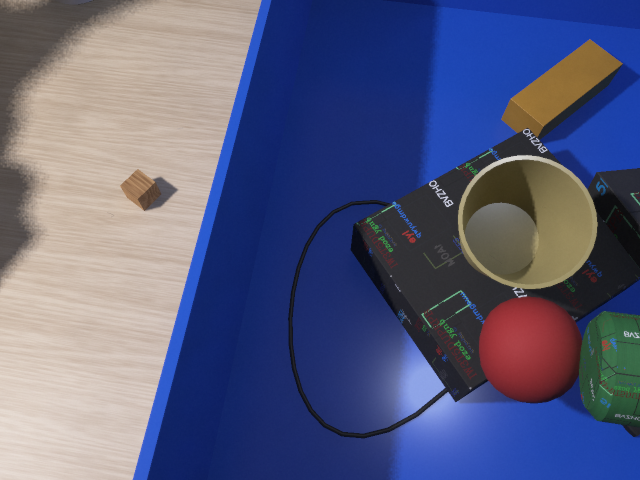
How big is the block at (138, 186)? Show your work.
Physical size ≈ 3.1 cm
Edges: (129, 177), (153, 201)
Size in the image = sqrt((153 - 129)^2 + (201 - 177)^2) = 34 px
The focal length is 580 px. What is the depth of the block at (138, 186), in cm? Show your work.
Depth = focal length * physical size / size in the image = 580 * 3.1 / 34 = 52.9 cm
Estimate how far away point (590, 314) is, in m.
0.513
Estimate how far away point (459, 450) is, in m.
0.466
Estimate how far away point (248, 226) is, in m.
0.479
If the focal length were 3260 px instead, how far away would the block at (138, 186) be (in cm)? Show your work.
Depth = focal length * physical size / size in the image = 3260 * 3.1 / 34 = 297.2 cm
